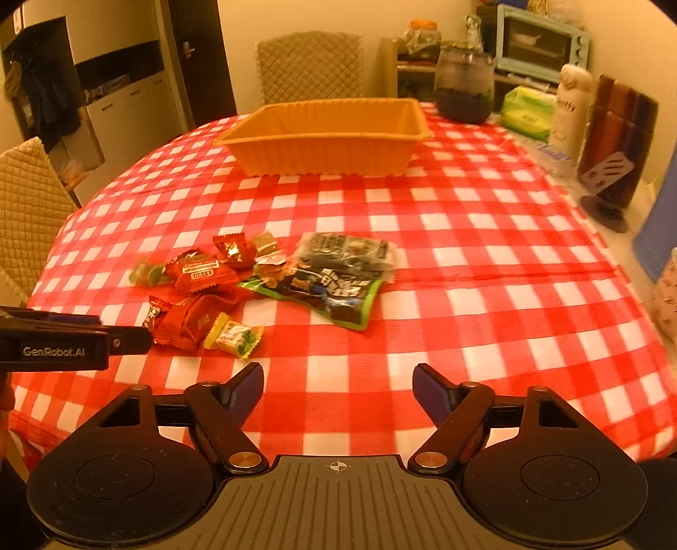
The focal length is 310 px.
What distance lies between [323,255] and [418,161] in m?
0.251

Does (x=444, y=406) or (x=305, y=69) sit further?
(x=305, y=69)

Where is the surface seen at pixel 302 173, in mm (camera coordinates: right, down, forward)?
(-46, -156, 394)

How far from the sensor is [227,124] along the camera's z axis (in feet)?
2.089

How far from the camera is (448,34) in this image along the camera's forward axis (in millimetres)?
1002

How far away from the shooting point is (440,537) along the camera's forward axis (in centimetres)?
3.6

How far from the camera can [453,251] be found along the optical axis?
0.922 ft

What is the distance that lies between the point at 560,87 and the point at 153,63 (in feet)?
10.855

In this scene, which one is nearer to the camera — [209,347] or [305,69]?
[209,347]

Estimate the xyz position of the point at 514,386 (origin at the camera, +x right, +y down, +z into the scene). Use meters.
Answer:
(0.121, 0.064, 0.186)

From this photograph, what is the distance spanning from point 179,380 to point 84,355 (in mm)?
91

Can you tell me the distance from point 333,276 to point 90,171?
243.6cm

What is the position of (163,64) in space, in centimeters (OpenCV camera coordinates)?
(-171.3, -225.0, 214.8)

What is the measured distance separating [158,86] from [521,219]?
3.228 meters

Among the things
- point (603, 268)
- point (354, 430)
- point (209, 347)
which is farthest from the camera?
point (603, 268)

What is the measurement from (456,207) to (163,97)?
10.426 feet

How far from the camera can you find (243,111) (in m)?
1.362

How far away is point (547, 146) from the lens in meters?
0.408

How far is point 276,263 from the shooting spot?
0.286 m

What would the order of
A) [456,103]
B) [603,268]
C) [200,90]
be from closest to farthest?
[603,268] → [456,103] → [200,90]

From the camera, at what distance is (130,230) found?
14.20 inches

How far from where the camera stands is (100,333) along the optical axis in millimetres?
140
